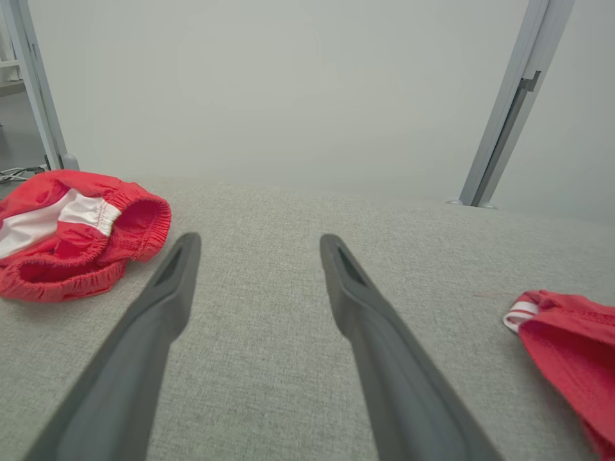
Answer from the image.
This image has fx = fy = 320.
Roughly how far is the point at 295,396 from the point at 156,283 in the actual scene in centimeters? Digits only.
12.9
Give me the difference in range between the point at 318,362 and the point at 211,425, the first being farther. Give it in centimeters. Digits only.
3.6
Distance of the point at 295,396 from the lens in centimeters? Digits only.
17.6
